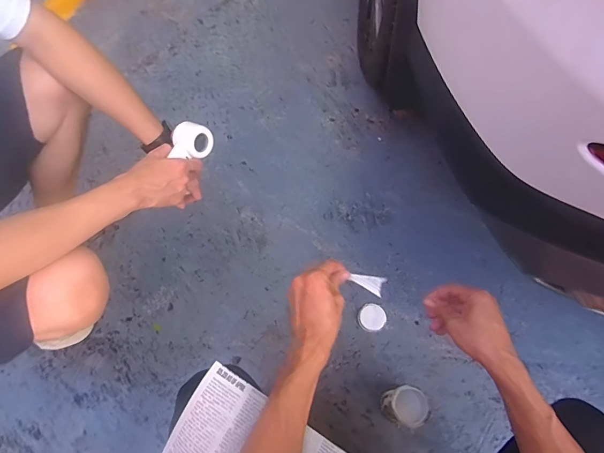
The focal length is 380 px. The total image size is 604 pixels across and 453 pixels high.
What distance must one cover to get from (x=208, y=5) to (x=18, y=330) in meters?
1.326

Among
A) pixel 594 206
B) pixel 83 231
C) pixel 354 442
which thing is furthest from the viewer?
pixel 354 442

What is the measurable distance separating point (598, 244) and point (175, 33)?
1.399 meters

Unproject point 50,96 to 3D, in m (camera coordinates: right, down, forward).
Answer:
(-0.420, -0.217, 0.630)

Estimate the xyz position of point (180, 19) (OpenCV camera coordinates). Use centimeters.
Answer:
(-44.2, -75.3, 137.2)

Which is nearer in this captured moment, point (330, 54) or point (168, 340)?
point (168, 340)

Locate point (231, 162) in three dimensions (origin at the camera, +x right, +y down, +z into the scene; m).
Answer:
(-0.202, -0.183, 1.082)

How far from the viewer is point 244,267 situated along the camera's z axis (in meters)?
0.939

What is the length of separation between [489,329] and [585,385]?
564 millimetres

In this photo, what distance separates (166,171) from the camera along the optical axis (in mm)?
608

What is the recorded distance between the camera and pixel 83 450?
77.9 cm

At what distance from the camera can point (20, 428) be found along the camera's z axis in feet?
2.611

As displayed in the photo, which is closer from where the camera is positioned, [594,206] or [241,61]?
[594,206]

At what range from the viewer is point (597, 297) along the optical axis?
1.446 feet

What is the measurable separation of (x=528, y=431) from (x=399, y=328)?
1.418ft

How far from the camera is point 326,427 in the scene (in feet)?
2.601

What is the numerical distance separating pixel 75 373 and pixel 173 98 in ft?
2.679

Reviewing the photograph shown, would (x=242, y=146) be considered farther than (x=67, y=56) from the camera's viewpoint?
Yes

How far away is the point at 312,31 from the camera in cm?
134.7

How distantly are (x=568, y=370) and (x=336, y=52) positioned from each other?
113.0 centimetres

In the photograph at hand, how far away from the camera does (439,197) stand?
103.1cm

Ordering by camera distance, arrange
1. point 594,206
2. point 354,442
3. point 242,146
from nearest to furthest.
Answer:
point 594,206 → point 354,442 → point 242,146

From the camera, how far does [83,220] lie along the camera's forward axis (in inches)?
20.27
